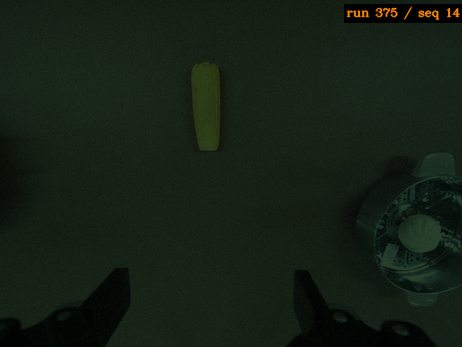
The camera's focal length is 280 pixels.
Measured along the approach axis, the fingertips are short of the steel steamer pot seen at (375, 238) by 33.8 centimetres.
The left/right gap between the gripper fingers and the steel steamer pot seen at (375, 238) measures 27.7 centimetres to the right.
